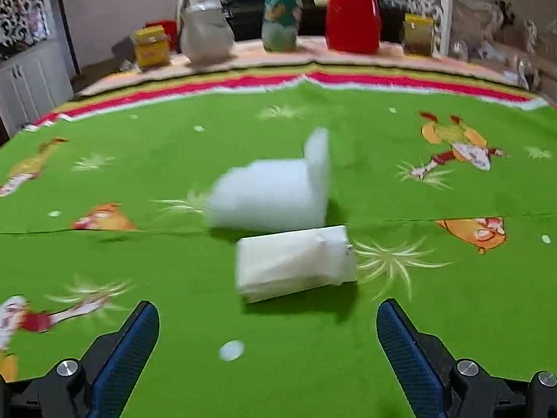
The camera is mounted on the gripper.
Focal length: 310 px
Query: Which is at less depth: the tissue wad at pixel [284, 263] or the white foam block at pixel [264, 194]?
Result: tissue wad
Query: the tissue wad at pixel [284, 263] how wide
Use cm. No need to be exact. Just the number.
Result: 4
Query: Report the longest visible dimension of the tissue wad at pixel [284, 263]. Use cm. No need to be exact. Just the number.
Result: 7
